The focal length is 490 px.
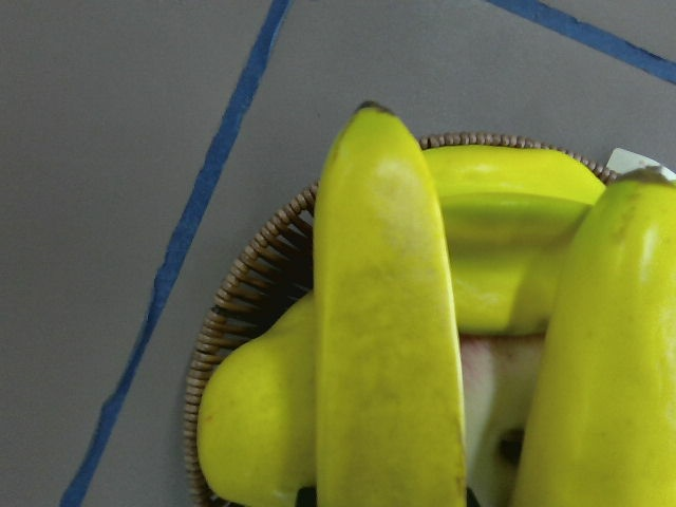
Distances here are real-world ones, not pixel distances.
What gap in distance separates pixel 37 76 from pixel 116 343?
5.25 inches

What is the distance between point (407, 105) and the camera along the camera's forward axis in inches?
9.29

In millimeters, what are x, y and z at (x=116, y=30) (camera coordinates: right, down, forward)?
(-106, -106, 233)

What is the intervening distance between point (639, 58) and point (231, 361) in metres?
0.24

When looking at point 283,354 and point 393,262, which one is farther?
point 283,354

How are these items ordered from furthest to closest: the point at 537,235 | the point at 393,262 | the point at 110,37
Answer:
the point at 110,37 > the point at 537,235 > the point at 393,262

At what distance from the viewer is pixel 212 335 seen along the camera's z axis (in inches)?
7.68

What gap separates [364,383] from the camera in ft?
0.40

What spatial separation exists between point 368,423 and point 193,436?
0.10m

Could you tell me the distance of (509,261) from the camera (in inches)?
6.23

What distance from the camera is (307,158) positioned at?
23.5 cm

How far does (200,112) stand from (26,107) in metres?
0.08

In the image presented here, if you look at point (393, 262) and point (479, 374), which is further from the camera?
point (479, 374)

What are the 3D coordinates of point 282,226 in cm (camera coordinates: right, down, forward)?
(-2.3, -1.0, 19.6)

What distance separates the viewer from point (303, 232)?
0.668ft

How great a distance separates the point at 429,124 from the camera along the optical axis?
0.776 feet

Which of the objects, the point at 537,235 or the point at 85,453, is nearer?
the point at 537,235

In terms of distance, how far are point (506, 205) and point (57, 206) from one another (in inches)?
8.03

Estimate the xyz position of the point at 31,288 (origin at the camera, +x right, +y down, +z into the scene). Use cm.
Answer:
(-14.8, 1.8, 23.4)

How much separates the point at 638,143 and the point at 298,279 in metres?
0.18

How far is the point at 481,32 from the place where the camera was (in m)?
0.24

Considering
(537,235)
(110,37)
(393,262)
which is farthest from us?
(110,37)

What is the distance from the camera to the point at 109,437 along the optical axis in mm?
236
